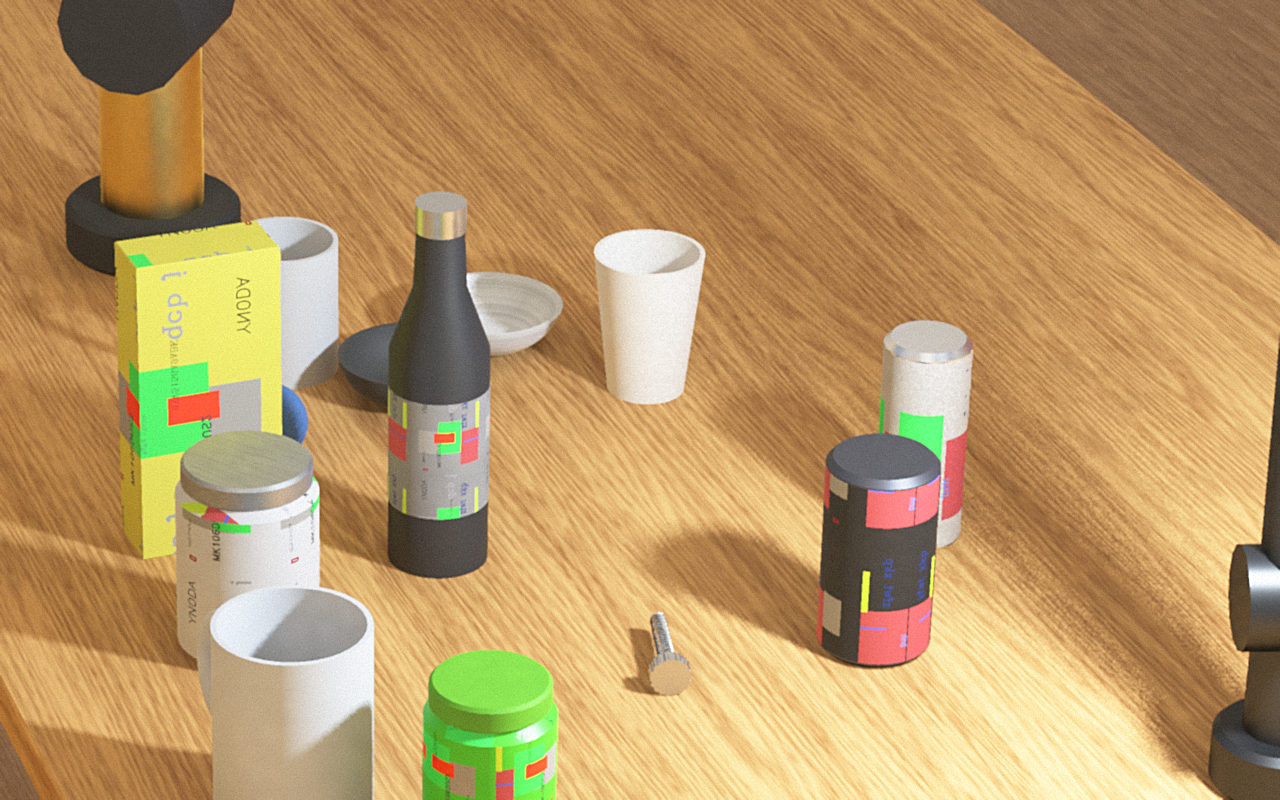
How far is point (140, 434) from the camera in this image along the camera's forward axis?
2.593 metres

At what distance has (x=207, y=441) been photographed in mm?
2511

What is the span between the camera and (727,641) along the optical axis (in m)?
2.564

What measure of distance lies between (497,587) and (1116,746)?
388mm

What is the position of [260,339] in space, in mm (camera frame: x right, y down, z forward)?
(-223, -36, 2599)

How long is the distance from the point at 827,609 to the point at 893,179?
0.693 m

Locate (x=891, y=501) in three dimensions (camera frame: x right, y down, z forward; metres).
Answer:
(0.142, 0.057, 2.488)

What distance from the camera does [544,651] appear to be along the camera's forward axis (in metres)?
2.547

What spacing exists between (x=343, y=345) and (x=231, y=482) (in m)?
0.373

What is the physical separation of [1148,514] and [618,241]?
0.388 metres

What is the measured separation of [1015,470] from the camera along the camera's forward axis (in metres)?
2.767

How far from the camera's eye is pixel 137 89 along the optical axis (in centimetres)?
292.4

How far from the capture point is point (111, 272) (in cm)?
297.8

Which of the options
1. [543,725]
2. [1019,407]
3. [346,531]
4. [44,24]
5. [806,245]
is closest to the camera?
[543,725]

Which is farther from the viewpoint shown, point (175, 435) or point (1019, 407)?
point (1019, 407)

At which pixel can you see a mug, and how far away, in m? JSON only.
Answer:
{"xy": [289, 695], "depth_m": 2.307}

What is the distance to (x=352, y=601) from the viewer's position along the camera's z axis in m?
2.361

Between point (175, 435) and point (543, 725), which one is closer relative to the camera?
point (543, 725)

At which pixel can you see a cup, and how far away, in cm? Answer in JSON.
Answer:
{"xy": [647, 311], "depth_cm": 279.7}
